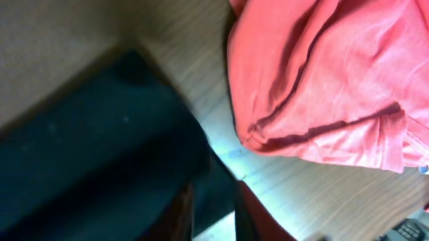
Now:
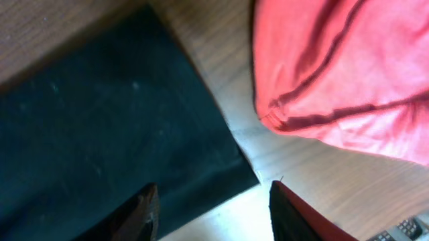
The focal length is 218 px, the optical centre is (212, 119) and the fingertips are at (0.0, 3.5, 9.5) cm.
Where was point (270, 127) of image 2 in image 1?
[252, 149]
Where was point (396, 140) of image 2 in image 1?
[370, 152]
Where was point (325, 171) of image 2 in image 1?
[310, 185]
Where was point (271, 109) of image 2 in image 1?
[251, 133]
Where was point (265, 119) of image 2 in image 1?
[246, 142]
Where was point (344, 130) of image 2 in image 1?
[320, 146]
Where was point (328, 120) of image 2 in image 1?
[304, 139]
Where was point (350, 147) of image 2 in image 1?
[329, 162]
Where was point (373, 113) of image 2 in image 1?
[345, 129]
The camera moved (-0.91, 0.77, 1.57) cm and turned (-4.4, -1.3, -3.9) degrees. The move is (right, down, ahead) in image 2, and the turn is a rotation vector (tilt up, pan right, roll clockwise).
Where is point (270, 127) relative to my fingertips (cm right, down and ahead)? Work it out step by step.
Match in image 1: (252, 149)
Lens distortion: small
Corrected for the turn = (252, 149) rotated by (4.4, 1.3, 3.9) degrees = (255, 135)
Disparity in x = 255 − 270 = -15 px
Pixels from centre = 255 − 212 = 43 px
Depth = (focal length × move right − pixels from centre × move ahead) ÷ disparity = (218 × (-0.91) − 43 × 1.57) ÷ (-15) = (-198.38 − 67.51) ÷ (-15) = -265.89 ÷ (-15) = 17.7 cm
Right of the camera = (x − centre x) × depth ÷ focal length = (270 − 212) × 17.7 ÷ 218 = 4.7 cm
Down from the camera = (y − centre y) × depth ÷ focal length = (127 − 119) × 17.7 ÷ 218 = 0.6 cm
Offset = (right, down, depth) − fingertips = (4.7, 0.6, 17.7) − (0.0, 3.5, 9.5) = (4.7, -2.9, 8.2) cm
Between the fingers? no
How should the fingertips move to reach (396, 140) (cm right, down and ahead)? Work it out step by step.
Match in image 1: (370, 152)
Lens distortion: small
Corrected for the turn = (370, 152) rotated by (4.4, 1.3, 3.9) degrees = (374, 146)
Disparity in x = 374 − 396 = -22 px
Pixels from centre = 374 − 212 = 162 px
Depth = (focal length × move right − pixels from centre × move ahead) ÷ disparity = (218 × (-0.91) − 162 × 1.57) ÷ (-22) = (-198.38 − 254.34) ÷ (-22) = -452.72 ÷ (-22) = 20.6 cm
Right of the camera ≈ 17.6 cm
Down from the camera ≈ 2.0 cm
Offset = (right, down, depth) − fingertips = (17.6, 2.0, 20.6) − (0.0, 3.5, 9.5) = (17.6, -1.5, 11.1) cm
Between the fingers? no
